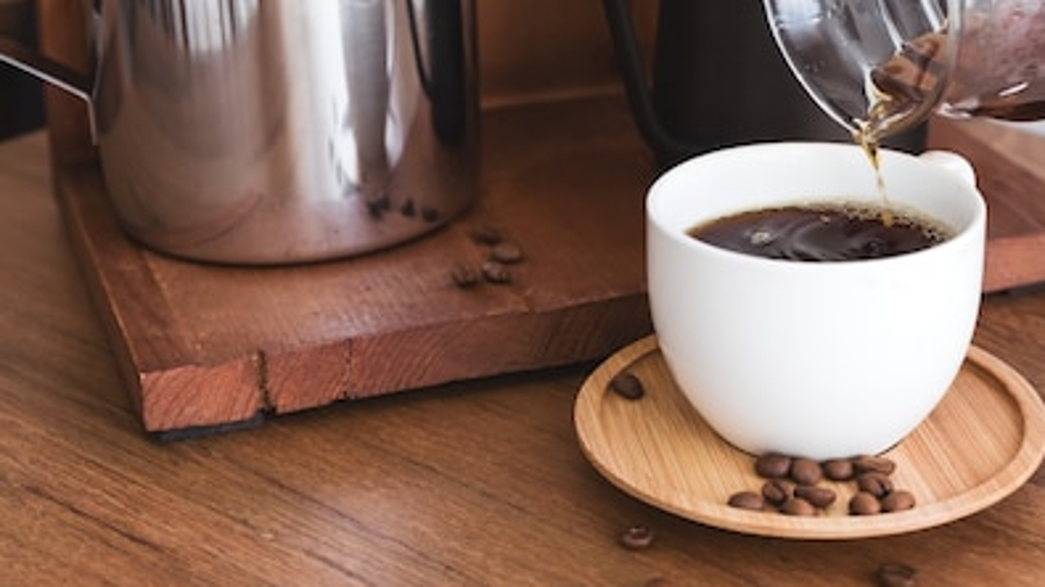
The distance between the lens and the stainless steel milk pitcher near (268, 17) is 34 inches.
The z-distance from the camera to the white ceramic mug near (813, 310) is 30 inches.
In this image, the depth of the wooden stand near (440, 313) is roughly 34 inches.
The stainless steel milk pitcher near (268, 17) lies at a distance from the white ceramic mug near (813, 310) of about 7 inches.
As the crow flies, the wooden saucer near (712, 469) to the wooden stand near (440, 313) is 4 inches.
The distance between the lens and the spot at pixel (734, 514) is 30 inches.
Along the camera's viewing axis, the wooden saucer near (712, 469) is 31 inches out.
